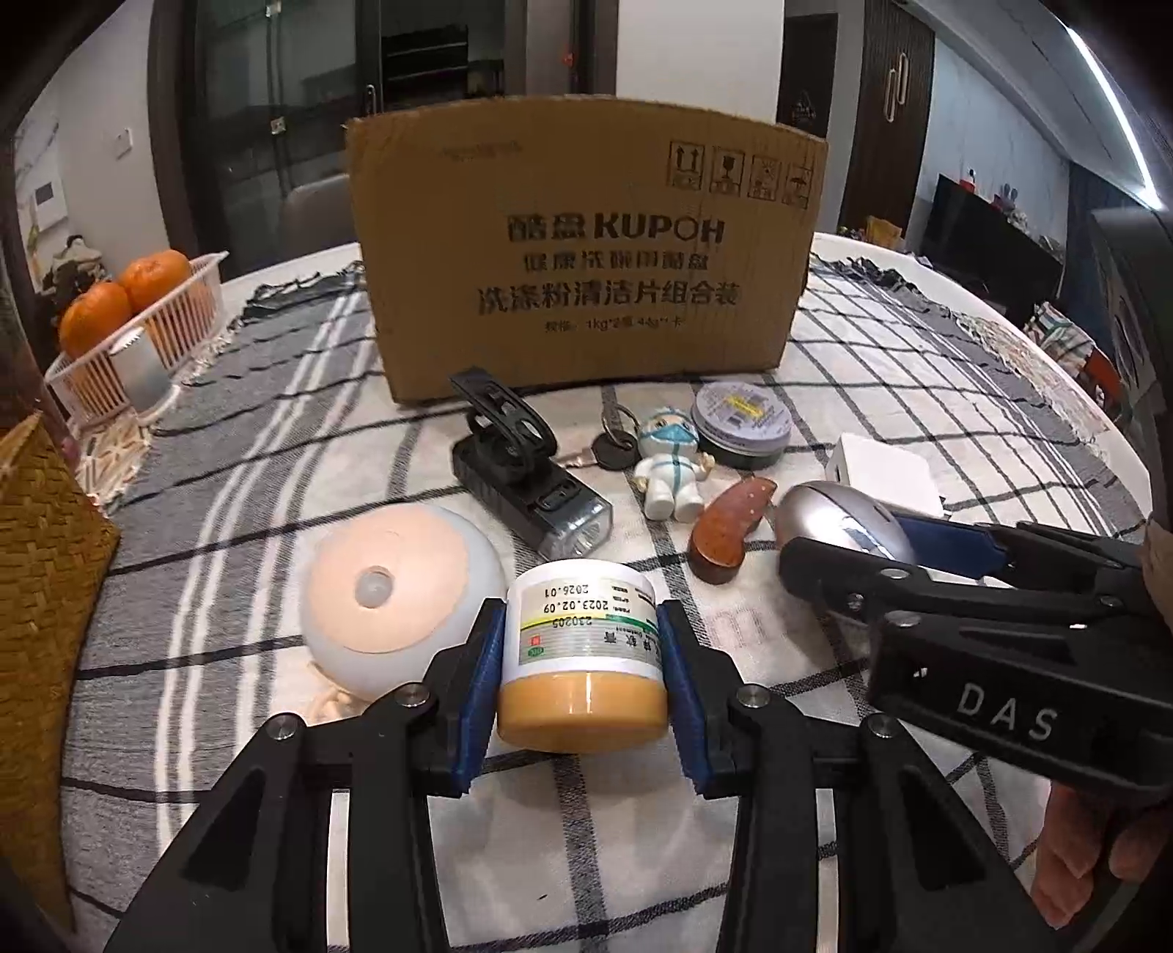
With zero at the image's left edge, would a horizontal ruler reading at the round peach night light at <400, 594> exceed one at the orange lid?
no
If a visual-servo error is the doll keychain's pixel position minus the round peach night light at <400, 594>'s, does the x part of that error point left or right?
right
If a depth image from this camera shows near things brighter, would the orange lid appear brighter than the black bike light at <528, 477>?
yes
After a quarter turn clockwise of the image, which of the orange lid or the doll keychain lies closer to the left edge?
the orange lid
